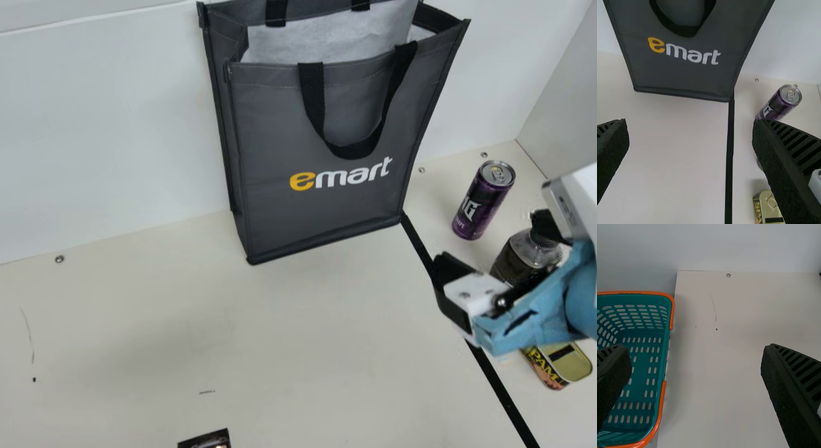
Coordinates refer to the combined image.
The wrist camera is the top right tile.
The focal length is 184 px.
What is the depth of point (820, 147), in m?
0.080
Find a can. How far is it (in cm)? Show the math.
Position in the image: (779, 103)
Edges: (771, 97), (786, 114)
Apparent size = √((786 - 771)² + (114 - 97)²) = 23 px
True size ≈ 5.4 cm
Distance = focal length × true size / apparent size = 184 × 5.4 / 23 = 43.2 cm
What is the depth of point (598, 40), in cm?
56.3
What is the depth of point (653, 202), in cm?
42.1
